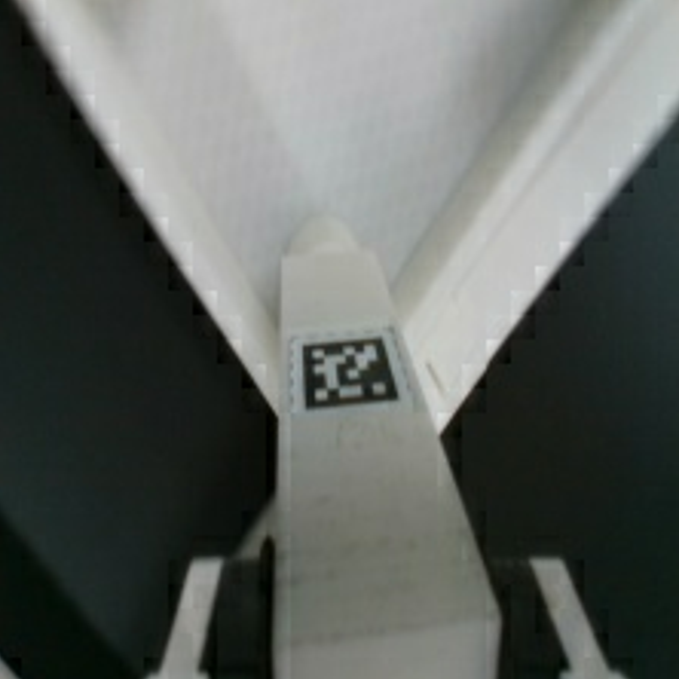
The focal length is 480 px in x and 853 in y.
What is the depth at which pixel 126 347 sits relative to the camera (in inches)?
7.44

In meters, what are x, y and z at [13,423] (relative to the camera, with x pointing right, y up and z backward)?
(-0.128, -0.019, -0.191)

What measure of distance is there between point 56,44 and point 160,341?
0.069 meters

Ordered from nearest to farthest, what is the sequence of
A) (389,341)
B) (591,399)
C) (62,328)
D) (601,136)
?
1. (389,341)
2. (601,136)
3. (62,328)
4. (591,399)

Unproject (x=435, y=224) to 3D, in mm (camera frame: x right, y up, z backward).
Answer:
(37, 25, -186)

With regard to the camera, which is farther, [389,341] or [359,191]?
[359,191]

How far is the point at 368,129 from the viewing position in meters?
0.179

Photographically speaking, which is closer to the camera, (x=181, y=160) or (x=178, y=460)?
(x=181, y=160)

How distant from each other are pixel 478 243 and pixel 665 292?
0.098m

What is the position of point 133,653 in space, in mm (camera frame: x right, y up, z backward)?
(-92, -79, -217)

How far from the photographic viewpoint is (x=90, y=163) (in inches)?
6.85

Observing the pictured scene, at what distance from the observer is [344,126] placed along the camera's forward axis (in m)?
0.178

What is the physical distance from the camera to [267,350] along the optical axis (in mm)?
172

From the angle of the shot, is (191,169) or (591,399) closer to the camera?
(191,169)

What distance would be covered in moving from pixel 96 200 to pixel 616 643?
262mm

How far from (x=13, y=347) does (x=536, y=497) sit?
220 mm

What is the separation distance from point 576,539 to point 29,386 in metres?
0.238

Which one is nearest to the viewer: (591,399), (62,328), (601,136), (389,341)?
(389,341)

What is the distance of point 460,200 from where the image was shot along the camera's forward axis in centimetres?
18.0

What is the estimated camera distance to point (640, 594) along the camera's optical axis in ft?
0.777

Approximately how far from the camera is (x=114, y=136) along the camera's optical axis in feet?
0.491

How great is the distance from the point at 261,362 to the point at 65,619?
119 mm

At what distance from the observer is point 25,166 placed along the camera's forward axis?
172mm
